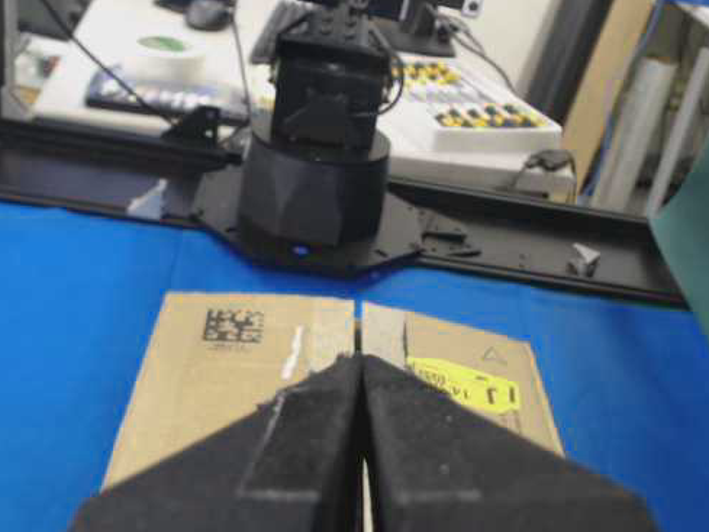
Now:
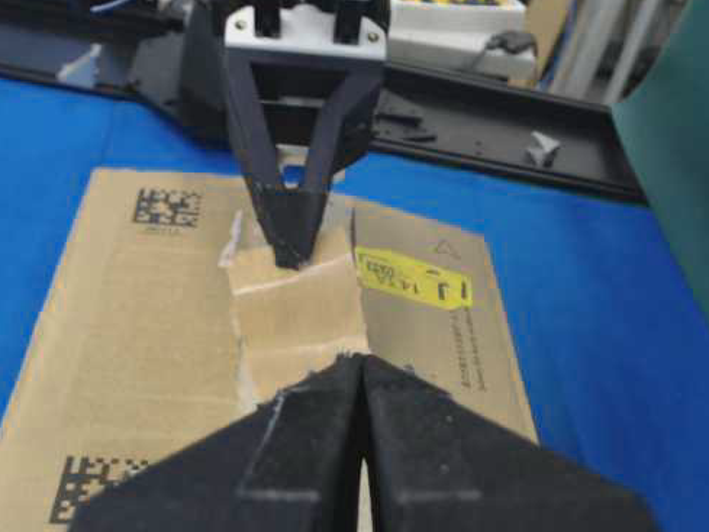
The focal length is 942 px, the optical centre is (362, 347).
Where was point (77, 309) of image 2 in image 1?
[155, 420]
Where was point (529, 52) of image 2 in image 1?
[567, 169]
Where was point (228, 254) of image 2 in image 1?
[290, 367]
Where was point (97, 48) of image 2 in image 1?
[163, 183]
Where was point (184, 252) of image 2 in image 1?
[250, 366]
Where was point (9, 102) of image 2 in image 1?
[83, 235]
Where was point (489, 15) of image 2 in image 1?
[526, 136]
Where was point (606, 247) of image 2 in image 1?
[651, 350]
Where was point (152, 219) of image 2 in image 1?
[220, 337]
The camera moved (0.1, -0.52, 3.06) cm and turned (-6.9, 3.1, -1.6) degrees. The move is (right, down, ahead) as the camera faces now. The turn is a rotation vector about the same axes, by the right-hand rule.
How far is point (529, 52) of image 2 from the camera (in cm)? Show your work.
Same point in image 1: (567, 169)
Lens distortion: small
Without the rotation = (567, 169) rotated by (6.9, -3.1, 1.6) degrees = (526, 56)
Disparity in y = 56 - 52 = 4 px, too small to triangulate
Depth ≈ 117.7 cm
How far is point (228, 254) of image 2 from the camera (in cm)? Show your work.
Same point in image 1: (290, 367)
Lens distortion: small
Without the rotation = (290, 367) rotated by (6.9, -3.1, 1.6) degrees = (239, 250)
Disparity in x = 239 - 228 = 11 px
Pixels from centre = 239 - 362 = -123 px
Depth = (focal length × move right - pixels from centre × move ahead) / disparity = (942 × 0.1 - (-123) × 3.06) / 11 = (94.2 - (-376.38)) / 11 = 470.58 / 11 = 42.8 cm
